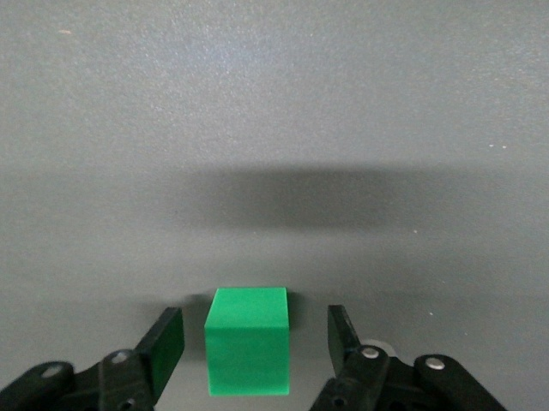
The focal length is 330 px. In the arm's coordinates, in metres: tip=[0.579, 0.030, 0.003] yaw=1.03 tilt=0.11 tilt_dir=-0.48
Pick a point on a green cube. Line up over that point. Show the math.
Green cube: pixel (248, 341)
Going straight down, the gripper lands at: (256, 334)
Error right in the picture ~ -0.001 m
Error up in the picture ~ 0.013 m, after correcting for the viewing angle (in raw pixels, the point is below the landing spot)
Picture right, in the arm's axes = (cos(yaw), sin(yaw)) = (cos(1.03), sin(1.03)) = (0.515, 0.857)
Picture up, in the arm's axes = (-sin(yaw), cos(yaw)) = (-0.857, 0.515)
Move = error right * picture right + error up * picture up = -0.001 * (0.515, 0.857) + 0.013 * (-0.857, 0.515) = (-0.012, 0.006) m
Goal = tip + move = (0.579, 0.030) + (-0.012, 0.006) = (0.567, 0.036) m
Distance to move = sqrt((-0.012)**2 + 0.006**2) = 0.013 m
Lined up before the move (within 0.02 m)? 0.013 < 0.02, so yes
